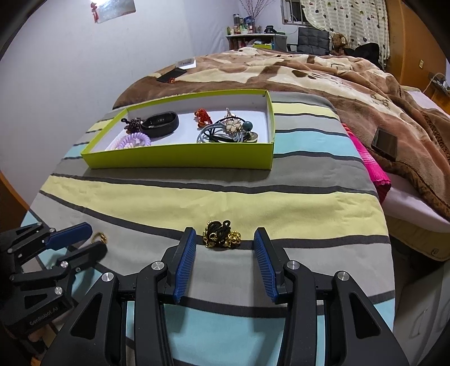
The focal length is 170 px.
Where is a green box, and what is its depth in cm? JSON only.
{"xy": [253, 103], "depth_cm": 25.3}
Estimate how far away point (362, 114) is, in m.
0.37
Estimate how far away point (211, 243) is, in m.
0.13
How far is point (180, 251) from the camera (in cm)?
9.1
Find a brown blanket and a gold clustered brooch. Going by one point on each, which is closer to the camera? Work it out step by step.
Brown blanket: at (342, 84), depth ≈ 52.1 cm
Gold clustered brooch: at (218, 234), depth ≈ 12.0 cm
Comparison: 12.0 < 52.1
Closer to the camera: gold clustered brooch
